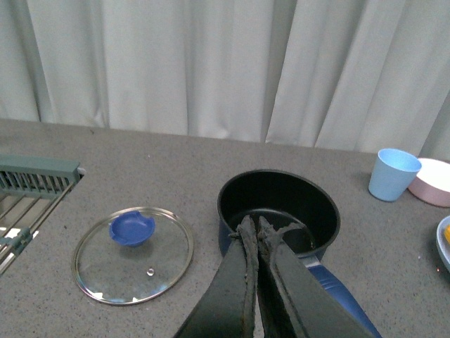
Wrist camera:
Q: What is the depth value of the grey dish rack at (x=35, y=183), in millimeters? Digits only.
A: 605
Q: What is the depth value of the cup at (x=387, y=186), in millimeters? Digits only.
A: 534
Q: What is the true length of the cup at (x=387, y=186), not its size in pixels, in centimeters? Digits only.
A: 10.5
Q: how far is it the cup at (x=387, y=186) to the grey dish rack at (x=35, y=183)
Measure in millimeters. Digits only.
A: 726
